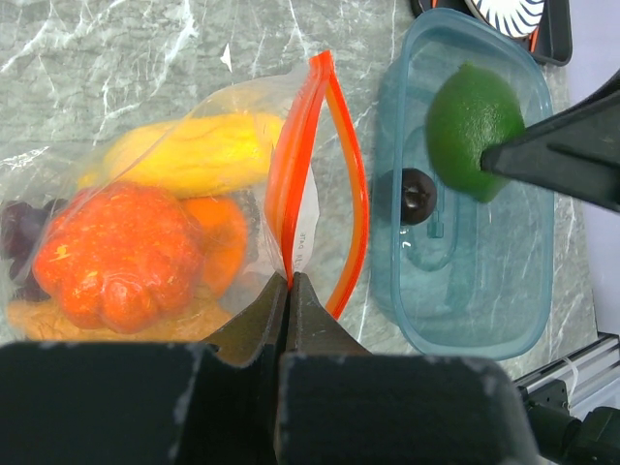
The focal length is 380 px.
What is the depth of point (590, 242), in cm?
68.2
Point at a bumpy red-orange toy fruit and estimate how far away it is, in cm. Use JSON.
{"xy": [119, 261], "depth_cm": 18.3}
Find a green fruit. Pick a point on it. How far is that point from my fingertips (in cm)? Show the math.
Where the fingertips would meet: pixel (293, 280), depth ≈ 14.9 cm
Green fruit: pixel (475, 111), depth ≈ 23.2 cm
Ahead = object depth - fingertip depth = 23.2 - 14.9 = 8.3 cm
Right of the fingertips ≈ 10.9 cm
Down from the fingertips ≈ -9.4 cm
Straight-line distance = √(ahead² + right² + down²) = √(8.3² + 10.9² + (-9.4)²) = 16.6 cm
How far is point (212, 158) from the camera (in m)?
0.228
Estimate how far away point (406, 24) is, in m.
0.468
